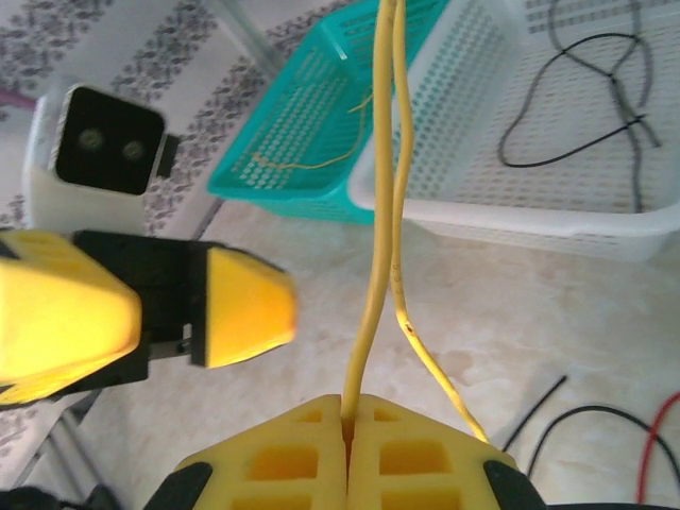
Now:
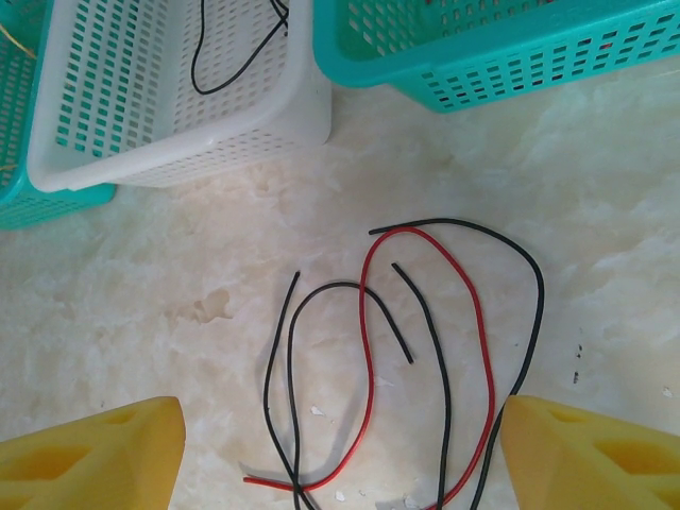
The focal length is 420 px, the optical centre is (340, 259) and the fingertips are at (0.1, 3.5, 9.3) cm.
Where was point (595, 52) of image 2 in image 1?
out of view
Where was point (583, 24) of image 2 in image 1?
out of view
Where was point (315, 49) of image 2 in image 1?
out of view
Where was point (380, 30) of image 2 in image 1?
out of view
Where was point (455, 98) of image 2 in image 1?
out of view
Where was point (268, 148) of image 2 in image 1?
[586, 246]
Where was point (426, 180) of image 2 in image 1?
out of view
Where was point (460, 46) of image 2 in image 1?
out of view
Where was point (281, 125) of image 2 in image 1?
[640, 241]
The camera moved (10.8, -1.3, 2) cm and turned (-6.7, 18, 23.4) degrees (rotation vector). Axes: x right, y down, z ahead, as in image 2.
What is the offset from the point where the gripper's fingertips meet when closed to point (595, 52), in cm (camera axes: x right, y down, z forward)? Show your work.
In image 1: out of view, so can't triangulate
Estimated depth ≈ 21.2 cm
Right of the camera ≈ 13.1 cm
Down from the camera ≈ -10.6 cm
Offset = (right, down, depth) − fingertips = (13.1, -10.6, 21.2) − (0.1, 3.5, 9.3) = (13.0, -14.1, 11.9) cm
Would closing now pinch that exact spot? no
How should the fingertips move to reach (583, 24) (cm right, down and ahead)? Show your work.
In image 1: out of view, so can't triangulate
Estimated depth ≈ 15.9 cm
Right of the camera ≈ 9.4 cm
Down from the camera ≈ -9.0 cm
Offset = (right, down, depth) − fingertips = (9.4, -9.0, 15.9) − (0.1, 3.5, 9.3) = (9.3, -12.5, 6.6) cm
Would closing now pinch that exact spot? no
